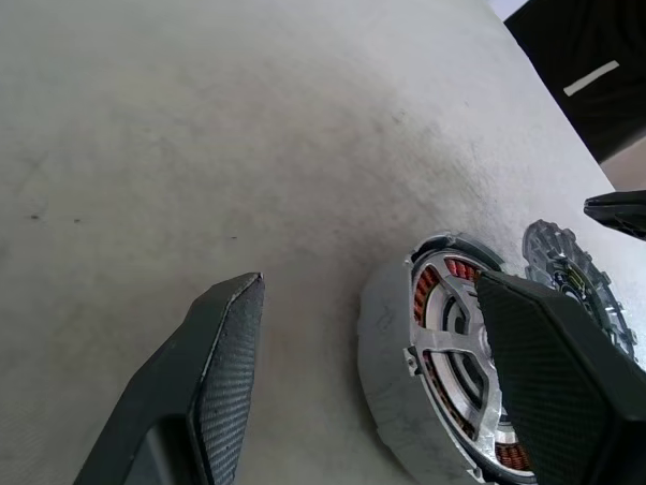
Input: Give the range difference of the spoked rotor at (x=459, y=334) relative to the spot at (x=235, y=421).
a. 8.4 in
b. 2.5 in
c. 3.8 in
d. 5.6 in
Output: b.
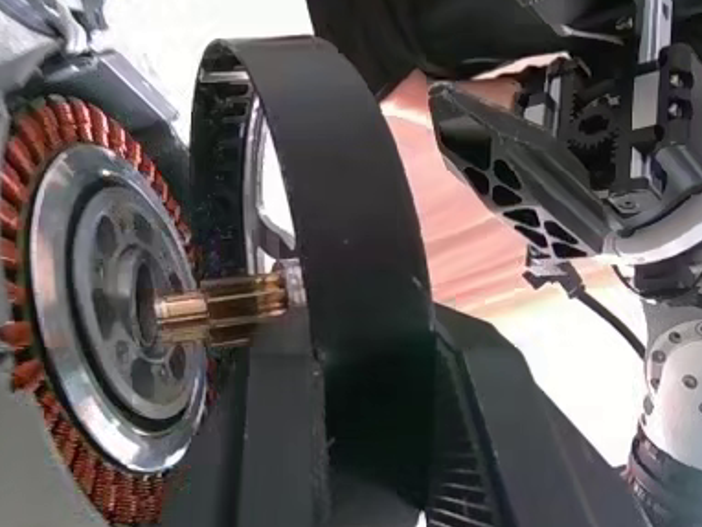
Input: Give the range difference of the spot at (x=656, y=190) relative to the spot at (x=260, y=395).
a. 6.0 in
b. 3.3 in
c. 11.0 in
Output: a.
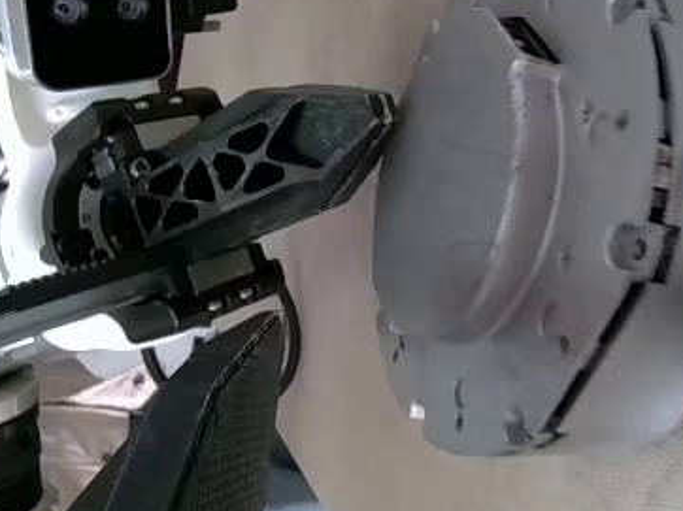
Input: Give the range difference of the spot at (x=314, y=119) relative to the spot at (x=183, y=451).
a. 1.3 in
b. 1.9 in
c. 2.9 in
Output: c.
